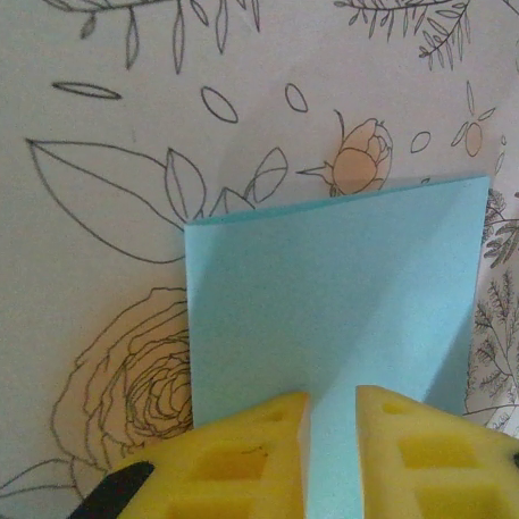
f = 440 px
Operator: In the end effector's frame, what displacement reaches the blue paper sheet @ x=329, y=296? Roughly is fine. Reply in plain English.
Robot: To get to the blue paper sheet @ x=329, y=296: 1 mm to the left, 21 mm up and 10 mm forward.
